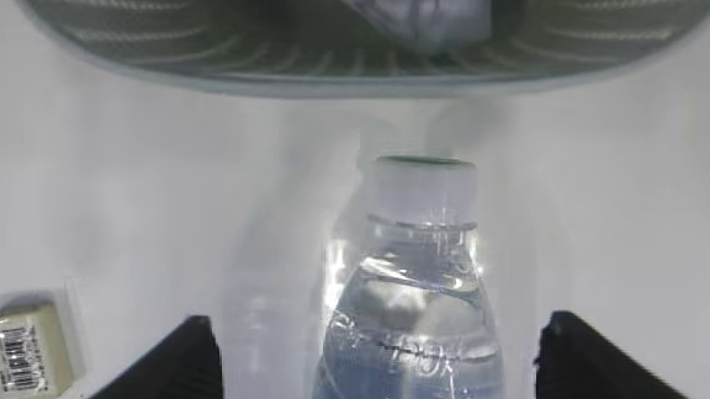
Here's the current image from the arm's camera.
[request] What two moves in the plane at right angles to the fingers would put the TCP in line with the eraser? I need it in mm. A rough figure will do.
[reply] Left 117 mm and down 58 mm.
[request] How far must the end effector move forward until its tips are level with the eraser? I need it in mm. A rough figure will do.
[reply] 71 mm.
